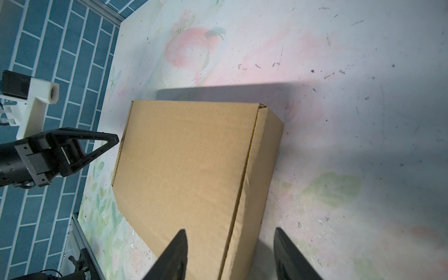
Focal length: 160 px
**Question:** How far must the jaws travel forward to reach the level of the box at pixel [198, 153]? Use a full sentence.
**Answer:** The fingertips would draw even with the box at pixel [198, 153] after a forward move of 3.6 in.

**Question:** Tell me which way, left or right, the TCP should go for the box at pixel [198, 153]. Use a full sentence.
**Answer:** To line up with the box at pixel [198, 153], the gripper must shift left.

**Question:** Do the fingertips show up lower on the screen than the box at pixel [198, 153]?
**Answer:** Yes.

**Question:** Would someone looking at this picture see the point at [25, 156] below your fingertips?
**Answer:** No.

